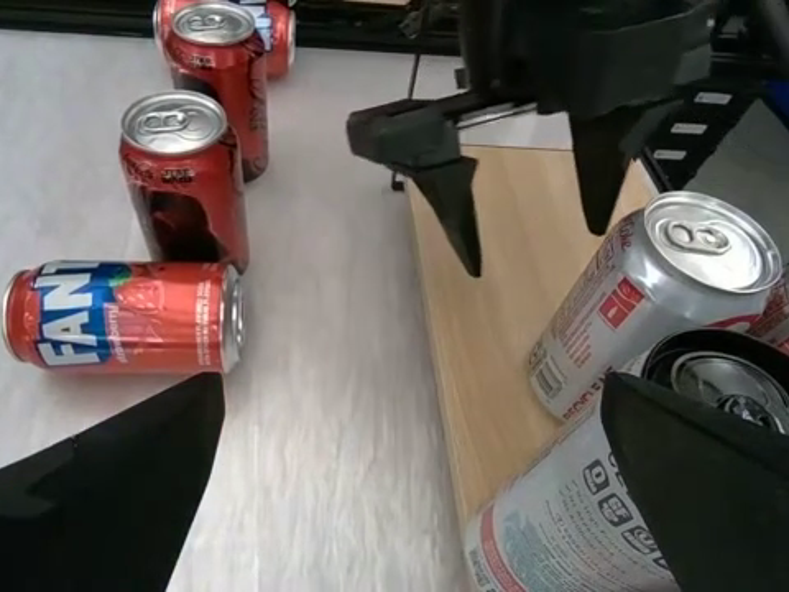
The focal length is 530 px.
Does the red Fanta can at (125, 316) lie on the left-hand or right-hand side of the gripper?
Left.
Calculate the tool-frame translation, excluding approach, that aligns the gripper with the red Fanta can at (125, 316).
Left: 13.5 cm; down: 4.9 cm.
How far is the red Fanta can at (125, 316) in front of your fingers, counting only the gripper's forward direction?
16.5 cm.
